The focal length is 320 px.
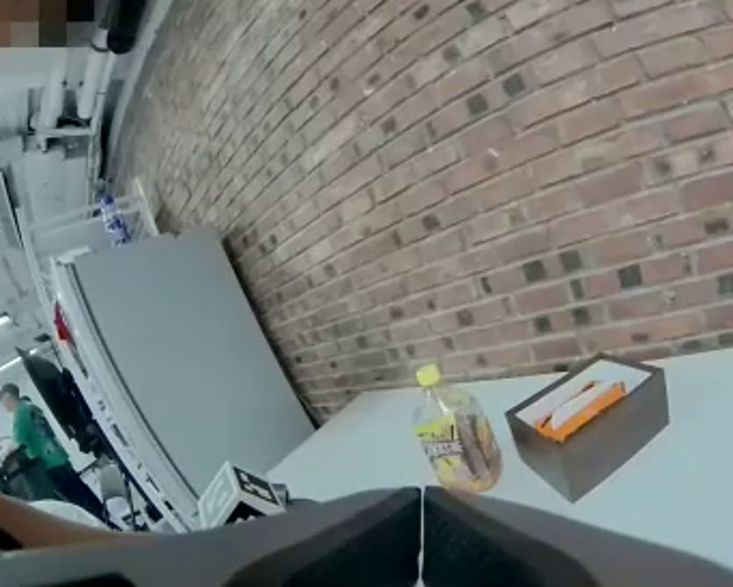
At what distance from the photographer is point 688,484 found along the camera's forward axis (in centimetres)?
22.0

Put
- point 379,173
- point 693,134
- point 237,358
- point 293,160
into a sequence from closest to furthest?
point 693,134 < point 379,173 < point 293,160 < point 237,358

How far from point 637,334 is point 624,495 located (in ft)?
1.179

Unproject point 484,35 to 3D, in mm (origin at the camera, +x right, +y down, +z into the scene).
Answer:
(199, -497, 511)

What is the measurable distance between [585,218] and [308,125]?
71.3cm

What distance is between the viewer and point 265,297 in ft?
4.019

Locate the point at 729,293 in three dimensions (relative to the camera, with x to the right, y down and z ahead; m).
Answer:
(0.631, -0.020, 0.360)

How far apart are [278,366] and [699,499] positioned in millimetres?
1224

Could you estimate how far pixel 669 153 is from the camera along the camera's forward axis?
0.380 metres

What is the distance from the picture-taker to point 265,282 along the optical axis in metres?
1.193

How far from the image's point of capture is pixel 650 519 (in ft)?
0.715

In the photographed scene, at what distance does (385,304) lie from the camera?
34.25 inches

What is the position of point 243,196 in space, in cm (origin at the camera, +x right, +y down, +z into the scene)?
(-42.4, -33.3, 111.2)

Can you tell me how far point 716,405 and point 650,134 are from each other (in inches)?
17.76

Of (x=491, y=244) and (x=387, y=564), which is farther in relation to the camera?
(x=491, y=244)

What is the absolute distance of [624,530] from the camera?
227 millimetres

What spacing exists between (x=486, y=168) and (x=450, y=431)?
0.493 m

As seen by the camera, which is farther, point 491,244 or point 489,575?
point 491,244

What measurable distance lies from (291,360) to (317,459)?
0.551 metres

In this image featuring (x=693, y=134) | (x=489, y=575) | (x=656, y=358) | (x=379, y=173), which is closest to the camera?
(x=489, y=575)

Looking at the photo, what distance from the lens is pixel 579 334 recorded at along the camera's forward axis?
57.0 centimetres

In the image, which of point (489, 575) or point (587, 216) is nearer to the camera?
point (489, 575)

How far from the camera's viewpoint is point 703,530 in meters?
0.165
